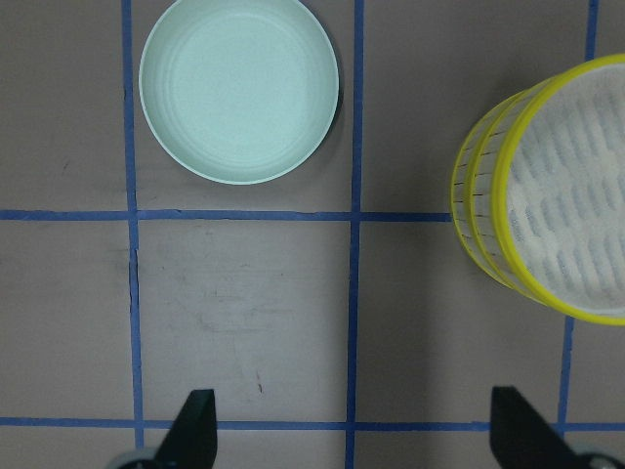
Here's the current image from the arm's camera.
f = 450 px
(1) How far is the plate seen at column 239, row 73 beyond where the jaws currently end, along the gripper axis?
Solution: Approx. 0.335 meters.
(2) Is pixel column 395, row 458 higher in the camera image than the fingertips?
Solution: No.
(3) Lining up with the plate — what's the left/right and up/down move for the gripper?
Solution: 0.092 meters left; 0.194 meters up.
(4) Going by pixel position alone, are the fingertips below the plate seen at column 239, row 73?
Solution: Yes.
